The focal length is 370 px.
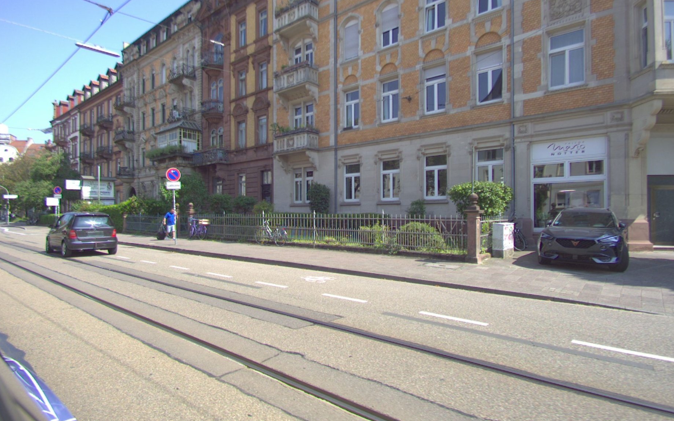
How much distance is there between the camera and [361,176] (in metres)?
22.9

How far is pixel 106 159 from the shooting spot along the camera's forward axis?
43665 mm

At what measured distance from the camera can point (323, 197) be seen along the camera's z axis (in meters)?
20.5

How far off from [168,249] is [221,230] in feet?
10.7

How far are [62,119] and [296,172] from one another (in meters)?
52.3

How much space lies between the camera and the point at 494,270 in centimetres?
879

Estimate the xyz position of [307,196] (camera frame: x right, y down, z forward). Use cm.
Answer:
(-188, -83, 2279)

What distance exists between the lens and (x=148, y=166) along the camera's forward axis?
36300 mm

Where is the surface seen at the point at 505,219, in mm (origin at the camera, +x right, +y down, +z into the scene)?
(5682, 310, 12490)

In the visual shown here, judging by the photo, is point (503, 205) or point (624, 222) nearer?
point (624, 222)

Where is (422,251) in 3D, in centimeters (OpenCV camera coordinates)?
(256, 118, 1111)

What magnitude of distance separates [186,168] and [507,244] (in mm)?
25291

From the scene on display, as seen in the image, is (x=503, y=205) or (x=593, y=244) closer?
(x=593, y=244)

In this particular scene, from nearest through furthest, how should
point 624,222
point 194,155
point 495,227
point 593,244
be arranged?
point 593,244 → point 624,222 → point 495,227 → point 194,155

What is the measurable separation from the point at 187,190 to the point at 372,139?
1174 cm

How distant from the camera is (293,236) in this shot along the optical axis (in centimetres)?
1720

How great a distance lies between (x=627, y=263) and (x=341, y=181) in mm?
14000

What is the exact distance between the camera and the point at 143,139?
121 feet

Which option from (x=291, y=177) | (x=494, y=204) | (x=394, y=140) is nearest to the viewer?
(x=494, y=204)

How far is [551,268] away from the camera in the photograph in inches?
355

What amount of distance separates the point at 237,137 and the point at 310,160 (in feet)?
26.5

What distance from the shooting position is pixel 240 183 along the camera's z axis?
2729cm

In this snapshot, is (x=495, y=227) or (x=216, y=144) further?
(x=216, y=144)
